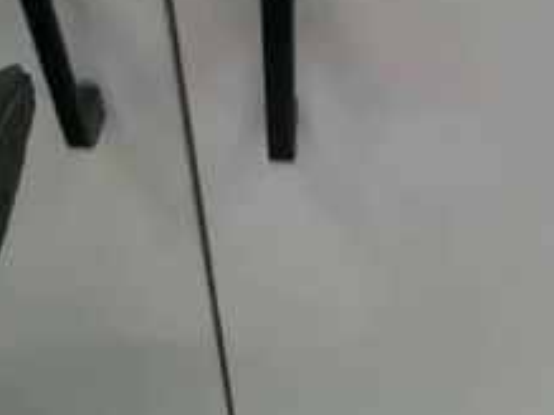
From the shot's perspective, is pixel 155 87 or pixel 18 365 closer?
pixel 155 87

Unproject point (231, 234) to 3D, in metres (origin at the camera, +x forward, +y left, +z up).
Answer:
(0.378, 0.021, -0.011)

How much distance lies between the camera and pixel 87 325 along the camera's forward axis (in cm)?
45.2

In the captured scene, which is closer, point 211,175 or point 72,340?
point 211,175

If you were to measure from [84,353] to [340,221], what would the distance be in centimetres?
19.3

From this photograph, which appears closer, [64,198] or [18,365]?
[64,198]

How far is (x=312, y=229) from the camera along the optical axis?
37.3 centimetres

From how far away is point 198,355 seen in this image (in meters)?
0.474

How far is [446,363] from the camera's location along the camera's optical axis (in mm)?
469

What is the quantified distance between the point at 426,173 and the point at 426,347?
15.0cm

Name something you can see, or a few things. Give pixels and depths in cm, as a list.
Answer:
- cupboards (502, 292): 40.7 cm

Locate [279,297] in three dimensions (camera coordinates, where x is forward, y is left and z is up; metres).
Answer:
(0.418, -0.001, -0.044)

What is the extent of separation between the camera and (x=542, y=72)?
28.8 centimetres

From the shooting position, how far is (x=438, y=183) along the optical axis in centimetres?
34.4

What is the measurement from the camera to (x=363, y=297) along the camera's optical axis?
0.418 metres

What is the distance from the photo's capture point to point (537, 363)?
0.463 m

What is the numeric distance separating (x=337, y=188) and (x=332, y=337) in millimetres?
127

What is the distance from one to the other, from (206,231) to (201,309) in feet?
0.224
